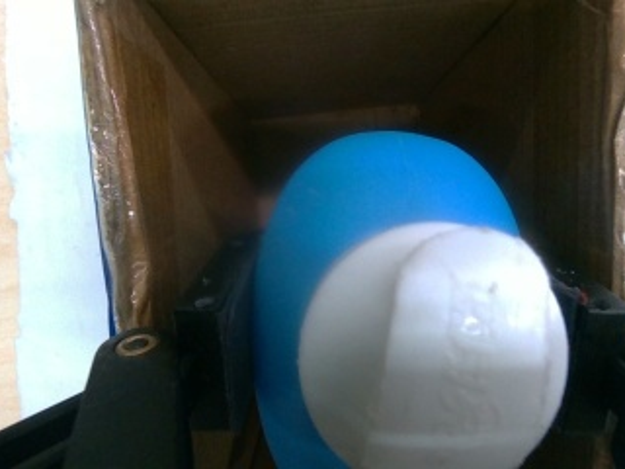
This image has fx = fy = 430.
Looking through the camera, the point at 73,159 is about 9.9 in away.
The depth of the blue bottle at 383,255 is 2.5 in.
The point at 354,323 has a depth from the camera of 2.4 in.
The point at 192,129 has a depth from the camera of 4.9 in.
In camera coordinates, the point at 125,151 has a depth of 3.2 in.
The point at 342,83 and the point at 192,129 sit about 3.1 in from each other.
Comparing how far the point at 329,313 and the point at 342,83 are from the camera, the nearer is the point at 329,313.
The camera is separated from the point at 151,356 by 2.6 in.
